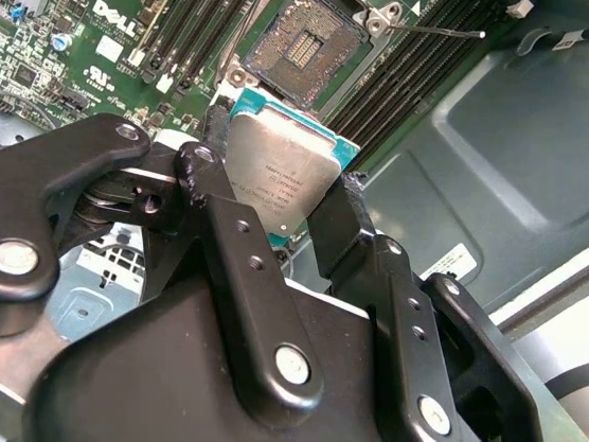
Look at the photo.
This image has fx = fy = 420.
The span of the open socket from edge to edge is 6.2 cm.
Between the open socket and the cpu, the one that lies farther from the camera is the open socket.
